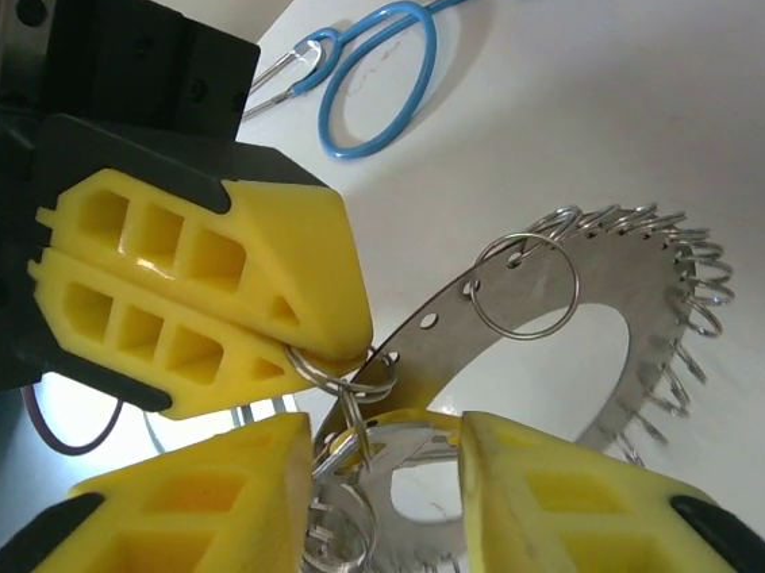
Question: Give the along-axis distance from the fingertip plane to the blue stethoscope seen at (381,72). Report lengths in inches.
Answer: 14.7

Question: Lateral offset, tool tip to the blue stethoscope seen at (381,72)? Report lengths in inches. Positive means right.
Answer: -0.1

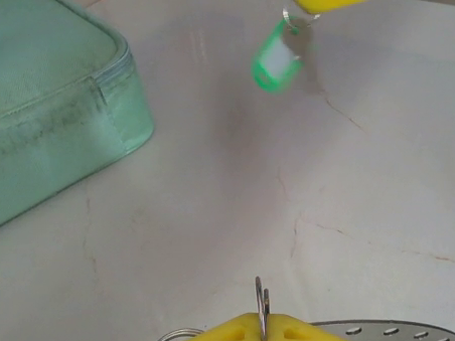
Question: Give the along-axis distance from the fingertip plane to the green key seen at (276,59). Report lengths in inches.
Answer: 5.3

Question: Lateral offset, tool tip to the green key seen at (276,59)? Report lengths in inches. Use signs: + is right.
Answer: 0.2

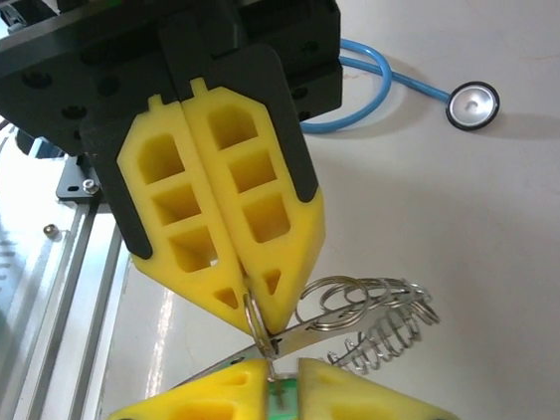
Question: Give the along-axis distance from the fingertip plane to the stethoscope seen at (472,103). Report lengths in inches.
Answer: 12.4

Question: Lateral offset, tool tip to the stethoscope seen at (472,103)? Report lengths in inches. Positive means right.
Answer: 7.0

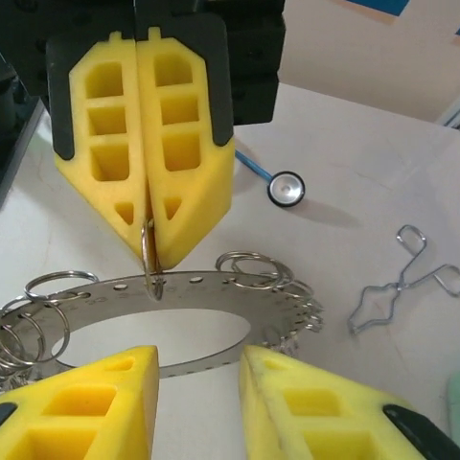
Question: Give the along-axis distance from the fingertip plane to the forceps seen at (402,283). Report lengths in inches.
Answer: 11.7

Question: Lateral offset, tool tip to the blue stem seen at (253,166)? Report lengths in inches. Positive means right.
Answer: 2.8

